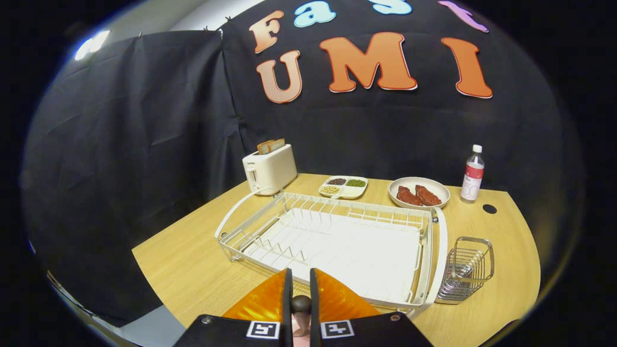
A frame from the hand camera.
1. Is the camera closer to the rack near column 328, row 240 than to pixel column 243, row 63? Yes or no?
Yes
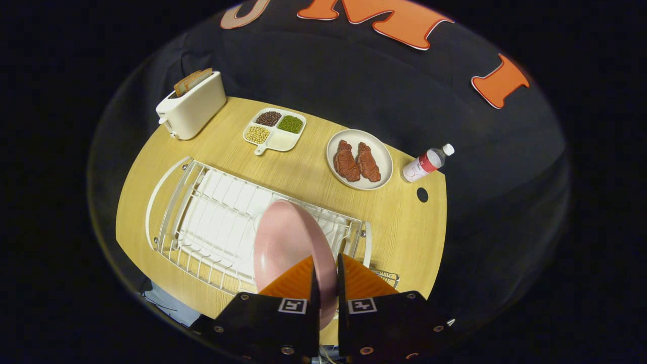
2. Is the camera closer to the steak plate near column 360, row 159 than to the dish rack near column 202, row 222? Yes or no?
No
